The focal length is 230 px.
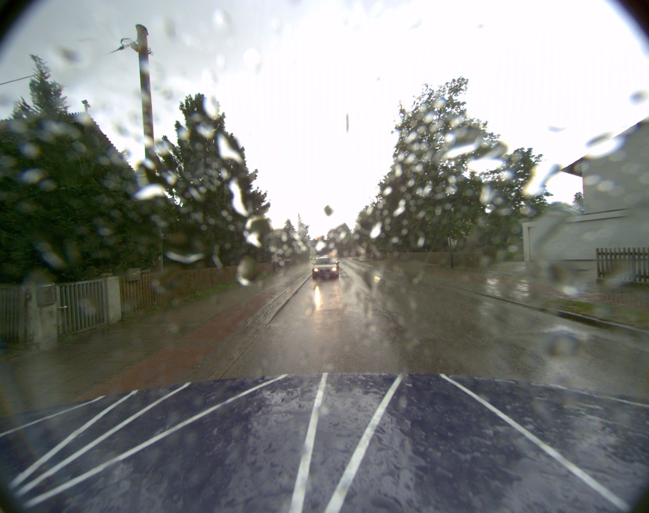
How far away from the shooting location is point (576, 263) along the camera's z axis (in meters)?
13.0

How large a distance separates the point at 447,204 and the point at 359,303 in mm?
17048

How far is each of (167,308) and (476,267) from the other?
599 inches

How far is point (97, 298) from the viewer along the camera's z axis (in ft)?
16.2

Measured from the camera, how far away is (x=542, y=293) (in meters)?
7.45

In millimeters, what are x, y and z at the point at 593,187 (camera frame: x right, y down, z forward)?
(19235, -5140, 16376)

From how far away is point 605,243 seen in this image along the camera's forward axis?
1219cm

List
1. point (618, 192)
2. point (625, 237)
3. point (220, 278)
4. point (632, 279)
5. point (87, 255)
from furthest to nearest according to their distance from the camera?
point (618, 192) > point (625, 237) > point (220, 278) > point (632, 279) > point (87, 255)

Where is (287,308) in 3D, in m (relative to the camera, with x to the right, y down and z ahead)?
(-1.21, 1.56, 7.22)

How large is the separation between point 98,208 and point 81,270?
1356mm

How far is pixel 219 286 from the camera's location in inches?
415

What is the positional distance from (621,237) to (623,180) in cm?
712

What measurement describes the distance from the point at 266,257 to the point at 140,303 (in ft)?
41.4

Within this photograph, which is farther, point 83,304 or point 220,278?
point 220,278

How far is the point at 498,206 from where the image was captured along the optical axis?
65.3ft

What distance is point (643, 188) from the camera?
14.5 meters

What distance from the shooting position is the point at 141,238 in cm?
612

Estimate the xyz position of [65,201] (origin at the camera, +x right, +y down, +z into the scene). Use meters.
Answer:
(-5.09, -1.12, 4.46)

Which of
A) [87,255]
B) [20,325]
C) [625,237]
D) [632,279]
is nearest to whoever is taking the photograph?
[20,325]

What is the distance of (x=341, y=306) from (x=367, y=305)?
80cm

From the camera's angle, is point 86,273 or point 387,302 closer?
point 86,273

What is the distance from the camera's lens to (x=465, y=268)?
1459 centimetres

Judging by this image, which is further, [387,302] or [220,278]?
[220,278]
